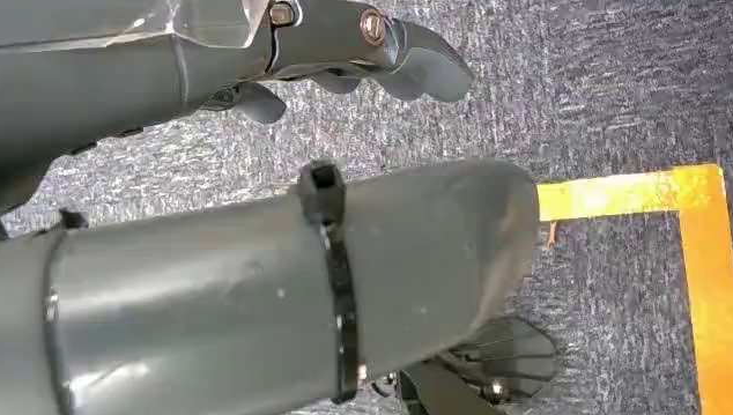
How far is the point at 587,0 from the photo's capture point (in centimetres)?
57.5

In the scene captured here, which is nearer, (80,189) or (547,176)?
(547,176)

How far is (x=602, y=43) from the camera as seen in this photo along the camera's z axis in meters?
0.568

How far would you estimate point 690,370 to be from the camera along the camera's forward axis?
52.9 cm

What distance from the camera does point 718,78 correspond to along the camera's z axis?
1.731ft

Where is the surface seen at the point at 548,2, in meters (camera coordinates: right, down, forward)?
(0.212, -0.240, 0.590)

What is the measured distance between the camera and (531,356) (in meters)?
0.579

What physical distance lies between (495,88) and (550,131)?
0.275 ft

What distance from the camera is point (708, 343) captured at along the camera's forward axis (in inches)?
20.62

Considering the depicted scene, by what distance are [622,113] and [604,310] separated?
219 millimetres

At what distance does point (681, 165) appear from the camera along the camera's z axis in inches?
21.13

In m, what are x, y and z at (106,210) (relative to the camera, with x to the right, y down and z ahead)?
(-0.449, 0.006, 0.834)

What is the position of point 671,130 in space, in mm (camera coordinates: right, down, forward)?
(325, -83, 541)

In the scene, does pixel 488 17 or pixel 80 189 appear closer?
pixel 488 17

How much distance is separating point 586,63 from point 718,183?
18.7 centimetres

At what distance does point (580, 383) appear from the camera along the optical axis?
1.853ft

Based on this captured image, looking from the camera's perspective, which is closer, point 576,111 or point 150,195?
point 576,111

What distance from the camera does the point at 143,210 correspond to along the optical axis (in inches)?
31.72

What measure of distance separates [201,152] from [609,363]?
62.6cm

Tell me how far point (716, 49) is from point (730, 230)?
0.622ft

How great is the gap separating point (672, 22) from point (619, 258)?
260mm
